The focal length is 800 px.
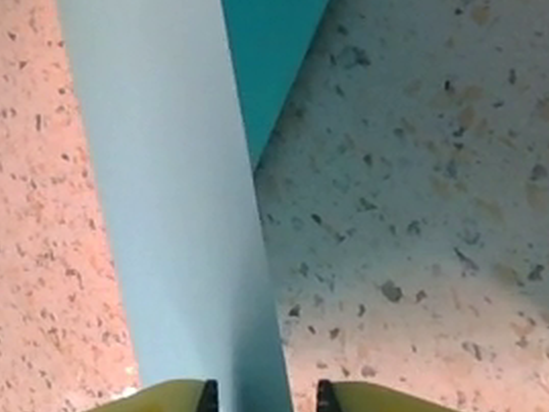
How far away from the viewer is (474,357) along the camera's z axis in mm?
119

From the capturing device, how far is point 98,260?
0.19m

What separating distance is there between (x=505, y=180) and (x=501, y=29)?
0.066ft

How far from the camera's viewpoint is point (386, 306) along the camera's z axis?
12.8 cm

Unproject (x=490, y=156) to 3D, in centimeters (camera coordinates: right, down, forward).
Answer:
(2.9, -0.7, 10.7)

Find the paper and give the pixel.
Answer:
(152,33)

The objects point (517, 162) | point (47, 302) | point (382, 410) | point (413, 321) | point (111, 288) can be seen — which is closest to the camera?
point (382, 410)

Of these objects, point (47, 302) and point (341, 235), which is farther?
point (47, 302)

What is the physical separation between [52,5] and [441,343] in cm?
11.1

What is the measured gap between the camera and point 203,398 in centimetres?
8.5

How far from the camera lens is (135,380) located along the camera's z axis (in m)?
0.19

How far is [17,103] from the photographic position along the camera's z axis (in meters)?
0.20

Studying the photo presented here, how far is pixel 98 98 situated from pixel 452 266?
84mm

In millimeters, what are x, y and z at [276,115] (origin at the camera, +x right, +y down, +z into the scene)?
(0, -15, 133)

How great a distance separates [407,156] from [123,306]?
0.09m

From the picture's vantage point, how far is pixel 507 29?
100 millimetres

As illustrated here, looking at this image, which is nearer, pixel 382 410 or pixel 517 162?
pixel 382 410

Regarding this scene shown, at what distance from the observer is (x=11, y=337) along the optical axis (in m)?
0.23
